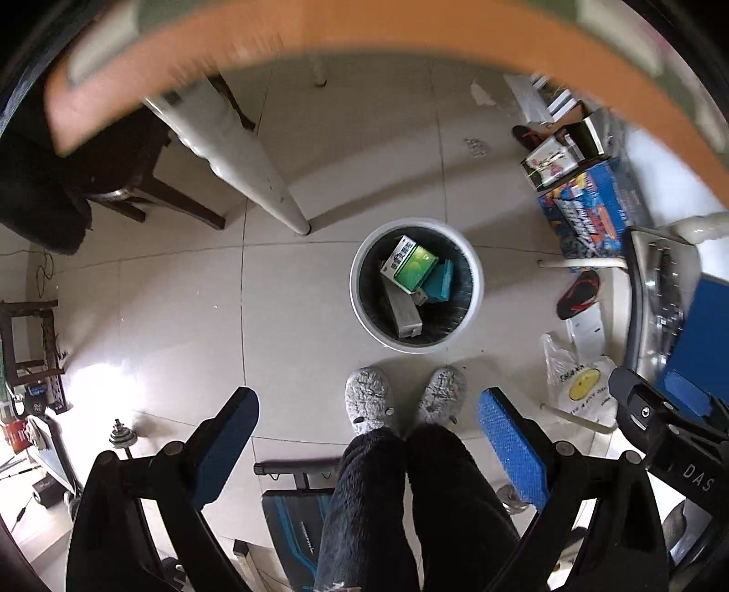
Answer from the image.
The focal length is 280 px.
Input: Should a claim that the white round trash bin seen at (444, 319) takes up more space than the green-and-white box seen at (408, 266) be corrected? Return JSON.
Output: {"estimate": "no"}
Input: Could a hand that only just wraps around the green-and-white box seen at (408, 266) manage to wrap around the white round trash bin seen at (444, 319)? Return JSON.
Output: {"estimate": "no"}
